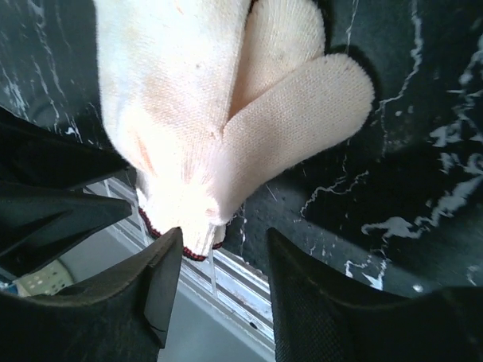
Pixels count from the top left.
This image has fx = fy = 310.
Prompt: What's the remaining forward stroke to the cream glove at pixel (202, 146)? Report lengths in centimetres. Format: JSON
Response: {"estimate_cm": 2.8}

